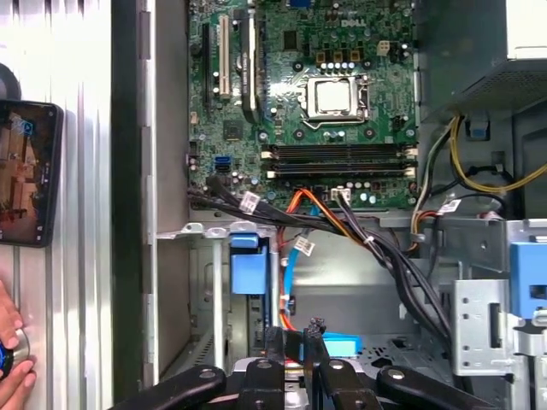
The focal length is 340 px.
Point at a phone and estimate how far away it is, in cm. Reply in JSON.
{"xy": [30, 171], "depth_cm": 38.2}
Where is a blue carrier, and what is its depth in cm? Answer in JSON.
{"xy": [249, 266], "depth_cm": 22.4}
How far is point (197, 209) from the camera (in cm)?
36.6
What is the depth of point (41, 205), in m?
0.38
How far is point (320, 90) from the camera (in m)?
0.36
